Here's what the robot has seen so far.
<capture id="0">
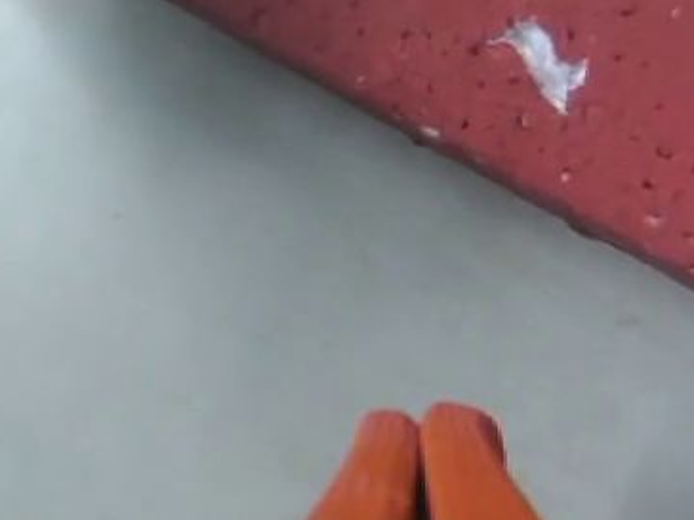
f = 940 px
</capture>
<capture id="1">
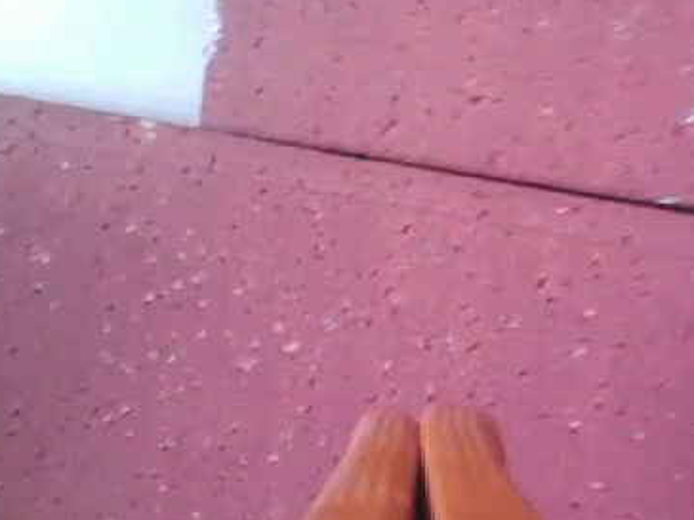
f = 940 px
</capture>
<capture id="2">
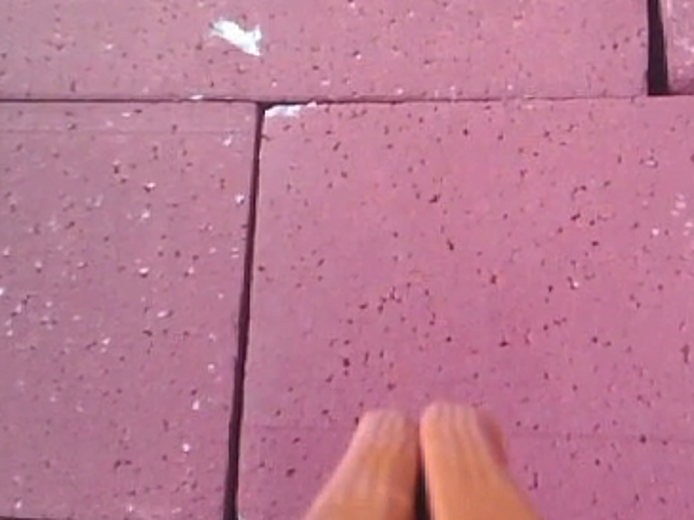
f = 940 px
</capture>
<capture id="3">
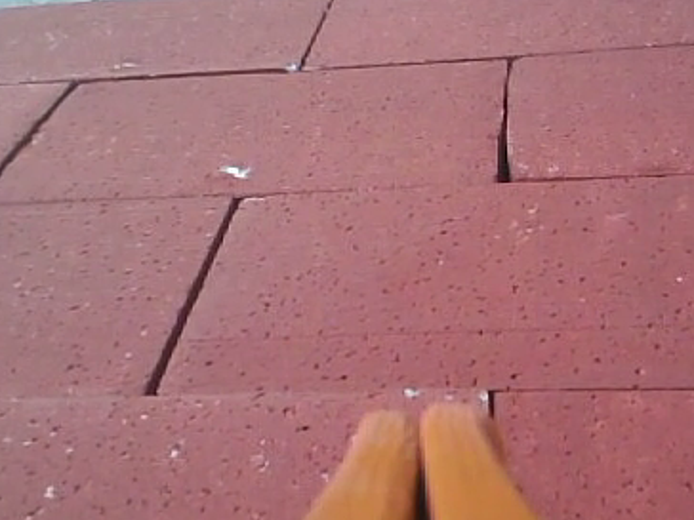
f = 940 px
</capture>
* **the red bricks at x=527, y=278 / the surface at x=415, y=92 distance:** 162 millimeters
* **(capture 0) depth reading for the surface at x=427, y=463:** 99 millimeters
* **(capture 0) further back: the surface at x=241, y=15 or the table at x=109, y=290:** the table at x=109, y=290
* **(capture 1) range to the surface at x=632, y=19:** 197 millimeters
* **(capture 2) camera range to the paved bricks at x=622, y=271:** 243 millimeters
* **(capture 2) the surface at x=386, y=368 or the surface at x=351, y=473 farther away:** the surface at x=386, y=368
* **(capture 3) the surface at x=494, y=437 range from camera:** 274 millimeters
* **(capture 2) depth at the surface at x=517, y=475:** 241 millimeters
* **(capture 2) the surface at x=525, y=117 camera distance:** 256 millimeters
